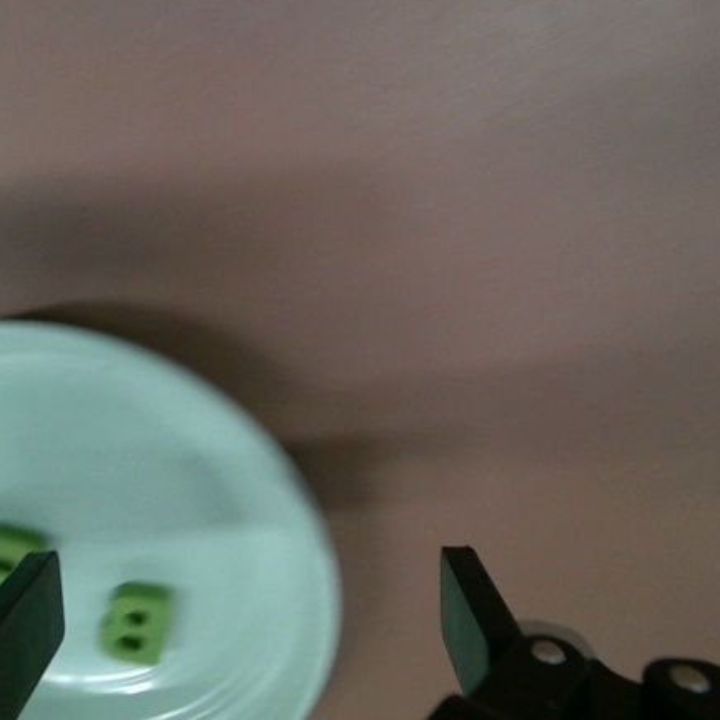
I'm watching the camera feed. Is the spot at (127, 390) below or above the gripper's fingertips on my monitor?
Above.

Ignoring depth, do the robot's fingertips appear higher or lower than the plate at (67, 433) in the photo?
Lower.

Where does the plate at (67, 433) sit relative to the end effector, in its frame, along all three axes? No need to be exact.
Left: 7 centimetres; up: 2 centimetres; forward: 6 centimetres.

